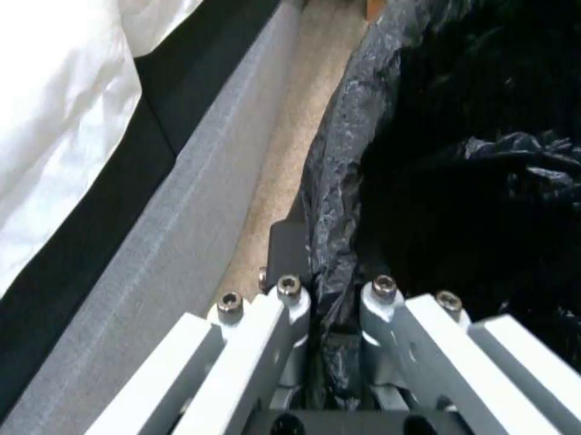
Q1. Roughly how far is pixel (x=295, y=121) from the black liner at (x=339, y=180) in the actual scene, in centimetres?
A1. 61.9

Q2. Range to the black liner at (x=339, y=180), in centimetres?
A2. 10.2

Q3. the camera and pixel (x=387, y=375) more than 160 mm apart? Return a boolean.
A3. false

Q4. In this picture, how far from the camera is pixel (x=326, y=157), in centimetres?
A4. 10.6

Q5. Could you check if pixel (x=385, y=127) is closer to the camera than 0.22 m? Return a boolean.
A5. true

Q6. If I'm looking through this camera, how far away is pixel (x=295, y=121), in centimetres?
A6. 70.0

